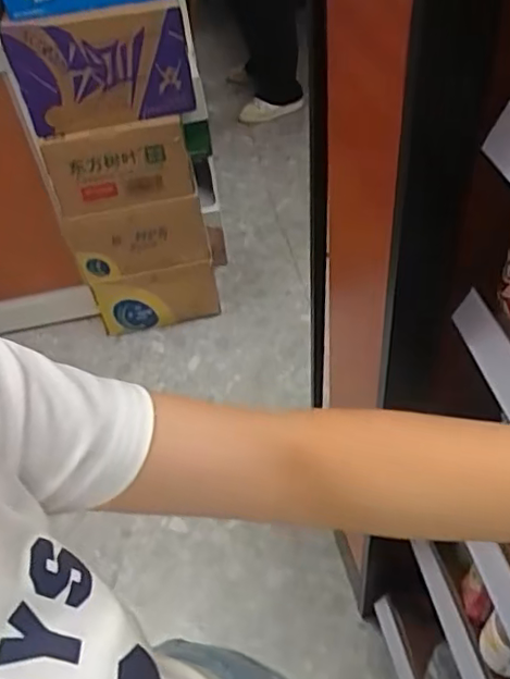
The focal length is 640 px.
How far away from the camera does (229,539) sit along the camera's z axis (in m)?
1.658

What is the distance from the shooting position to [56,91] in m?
1.512

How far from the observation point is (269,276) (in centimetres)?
219.6

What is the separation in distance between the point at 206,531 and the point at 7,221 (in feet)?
3.224

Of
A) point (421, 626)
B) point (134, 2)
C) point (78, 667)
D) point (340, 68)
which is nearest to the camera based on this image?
point (78, 667)

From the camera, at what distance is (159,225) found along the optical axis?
5.923 feet

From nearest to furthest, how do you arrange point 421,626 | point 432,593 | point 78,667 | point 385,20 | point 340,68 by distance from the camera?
point 78,667 → point 385,20 → point 340,68 → point 432,593 → point 421,626

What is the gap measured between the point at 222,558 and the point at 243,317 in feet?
2.760

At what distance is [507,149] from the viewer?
1.524 feet

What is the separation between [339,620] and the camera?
1.457m

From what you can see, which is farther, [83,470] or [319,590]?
[319,590]

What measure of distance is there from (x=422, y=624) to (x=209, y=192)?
1438mm

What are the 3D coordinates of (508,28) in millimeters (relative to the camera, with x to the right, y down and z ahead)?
(202, -247, 496)

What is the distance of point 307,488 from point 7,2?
1451mm

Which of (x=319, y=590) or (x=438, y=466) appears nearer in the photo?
(x=438, y=466)

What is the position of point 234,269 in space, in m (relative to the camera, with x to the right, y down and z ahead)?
(-0.074, -0.252, 2.289)

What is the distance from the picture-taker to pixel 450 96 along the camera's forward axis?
2.044 ft

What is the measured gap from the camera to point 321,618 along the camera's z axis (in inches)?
57.88

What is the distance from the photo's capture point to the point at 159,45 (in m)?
1.470

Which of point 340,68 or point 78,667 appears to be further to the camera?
point 340,68

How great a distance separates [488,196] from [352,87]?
197 millimetres

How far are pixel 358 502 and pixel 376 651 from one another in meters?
1.217

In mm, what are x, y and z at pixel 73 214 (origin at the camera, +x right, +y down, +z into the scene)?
(-490, -336, 1721)
